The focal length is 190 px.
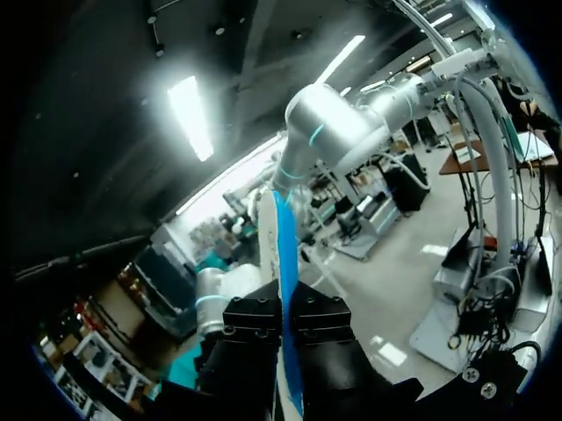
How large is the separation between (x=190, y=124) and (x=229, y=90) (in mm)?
1536

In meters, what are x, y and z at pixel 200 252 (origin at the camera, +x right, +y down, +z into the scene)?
(-3.200, 1.254, 6.079)

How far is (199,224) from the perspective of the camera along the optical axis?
19.778 ft

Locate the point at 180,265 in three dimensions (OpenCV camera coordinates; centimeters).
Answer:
(-115.9, 51.0, 168.6)

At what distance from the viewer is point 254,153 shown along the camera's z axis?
230.24 inches

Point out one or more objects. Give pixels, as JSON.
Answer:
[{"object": "insole", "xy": [287, 264]}]

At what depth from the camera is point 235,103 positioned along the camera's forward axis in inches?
127.82

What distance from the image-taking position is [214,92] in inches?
101.47

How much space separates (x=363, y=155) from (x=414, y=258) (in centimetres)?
147.5

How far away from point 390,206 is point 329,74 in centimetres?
335.1

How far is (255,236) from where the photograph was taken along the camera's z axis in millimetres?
2335

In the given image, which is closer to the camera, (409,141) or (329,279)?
(329,279)

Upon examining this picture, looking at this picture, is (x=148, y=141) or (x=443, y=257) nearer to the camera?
(x=443, y=257)

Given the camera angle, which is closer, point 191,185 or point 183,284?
point 183,284

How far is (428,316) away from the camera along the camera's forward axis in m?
0.75

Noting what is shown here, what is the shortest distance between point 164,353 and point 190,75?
4889 mm

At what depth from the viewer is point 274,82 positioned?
143.42 inches

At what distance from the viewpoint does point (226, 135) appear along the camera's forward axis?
464.5 centimetres
